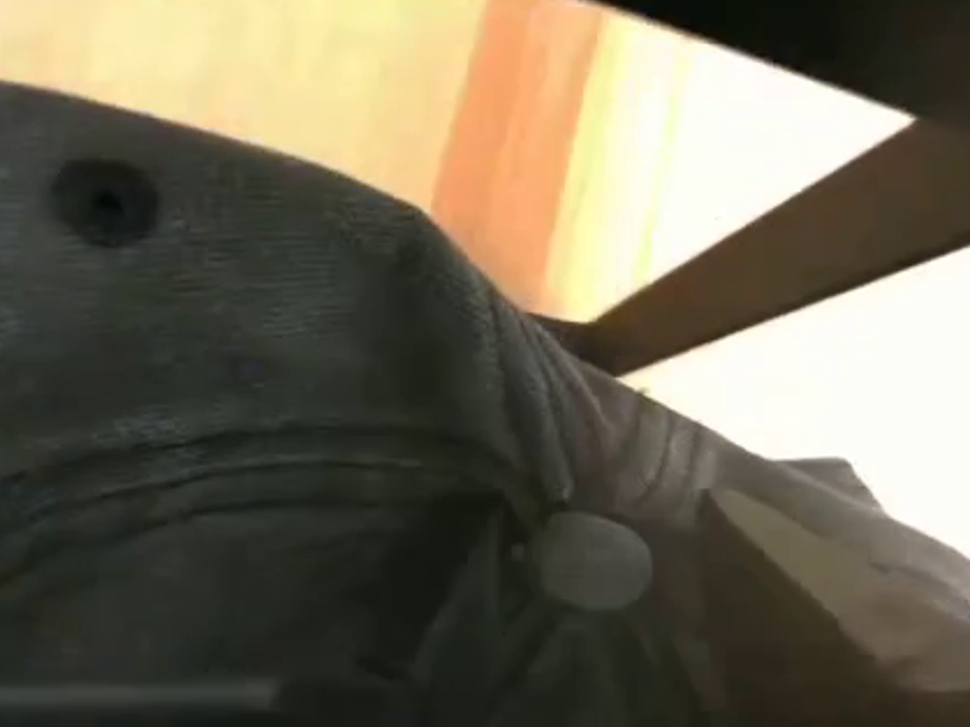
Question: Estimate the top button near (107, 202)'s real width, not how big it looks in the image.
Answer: 1.6 cm.

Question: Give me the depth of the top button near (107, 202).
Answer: 11.6 cm.

